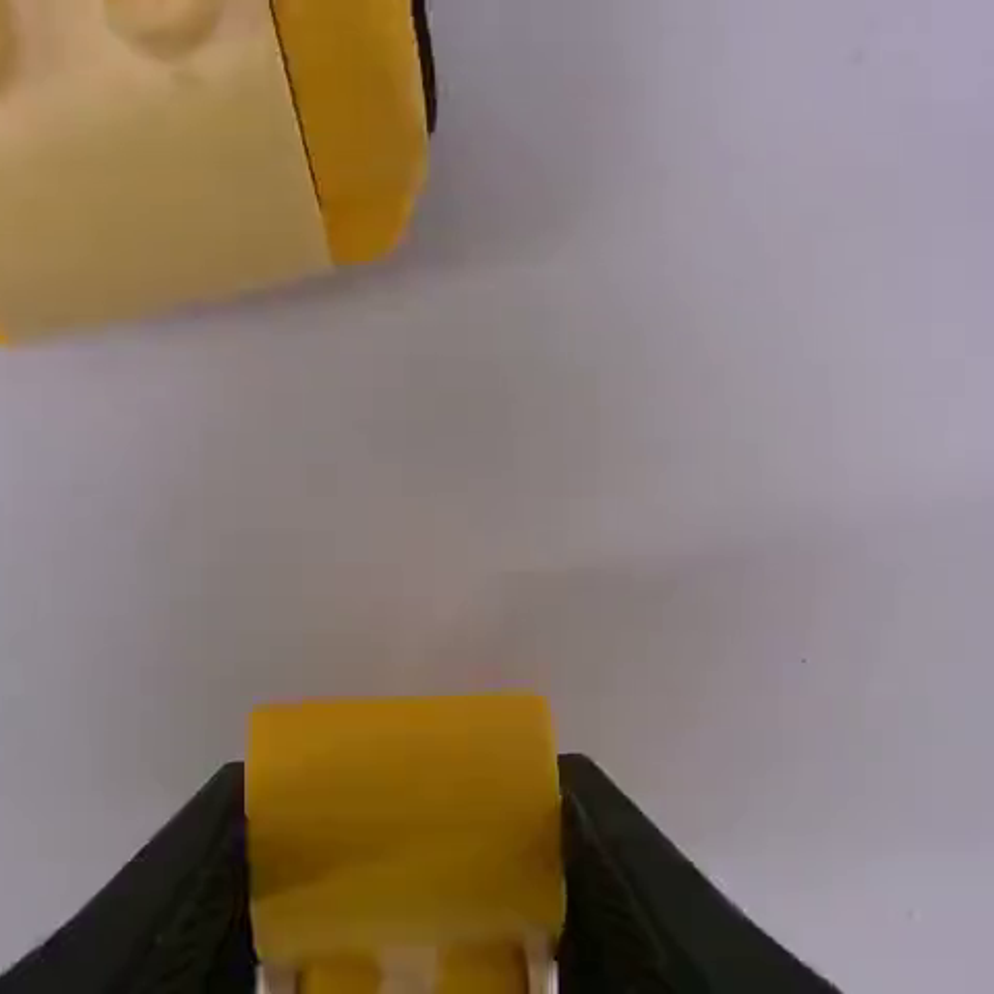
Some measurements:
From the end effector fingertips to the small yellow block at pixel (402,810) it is 0.5 in.
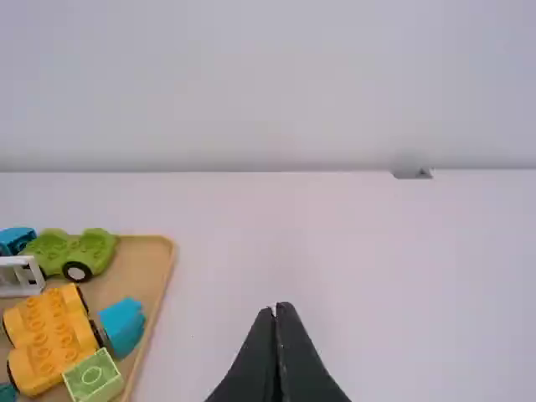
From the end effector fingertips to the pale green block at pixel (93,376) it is 8.8 in.
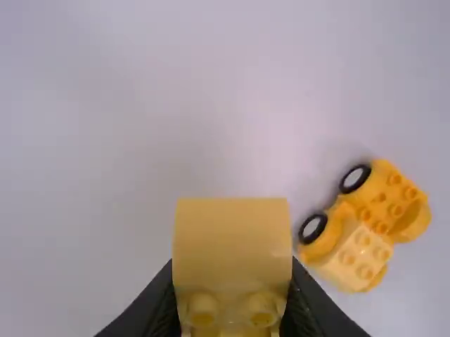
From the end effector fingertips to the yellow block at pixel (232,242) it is 1.0 in.
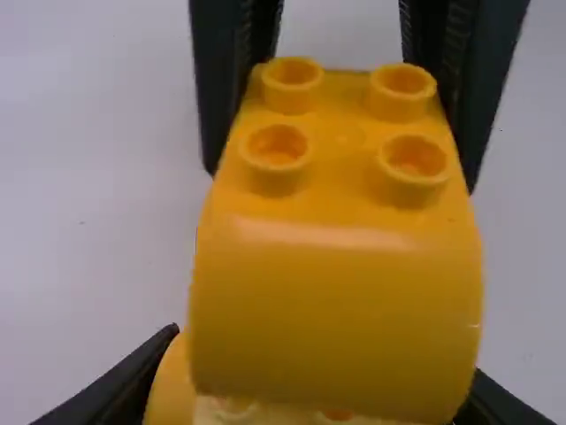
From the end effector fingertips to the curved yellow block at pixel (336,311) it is 2.4 in.
